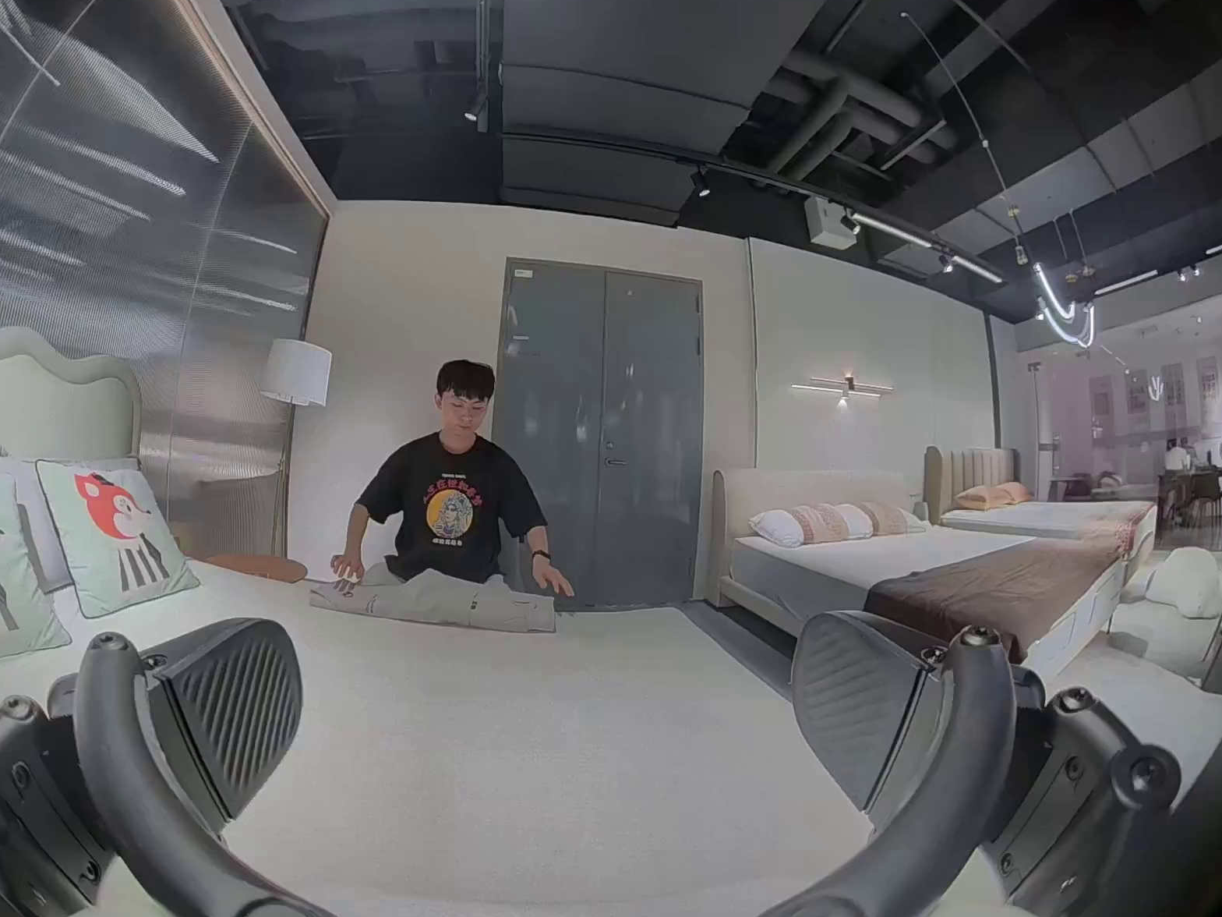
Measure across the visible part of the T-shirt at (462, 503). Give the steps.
Real size ≈ 50.1 cm
Opposite edges: (396, 535), (523, 476)
Size in pixels = √((523 − 396)² + (535 − 476)²) = 140 px
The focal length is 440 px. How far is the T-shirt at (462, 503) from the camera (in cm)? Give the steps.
Distance from the camera = focal length × real size / size in pixels = 440 × 50.1 / 140 = 157.5 cm
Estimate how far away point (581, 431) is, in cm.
290.9
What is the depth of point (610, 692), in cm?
74.2
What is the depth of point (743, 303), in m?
3.144
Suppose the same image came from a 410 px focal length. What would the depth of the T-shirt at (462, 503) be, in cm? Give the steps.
Distance from the camera = focal length × real size / size in pixels = 410 × 50.1 / 140 = 146.7 cm
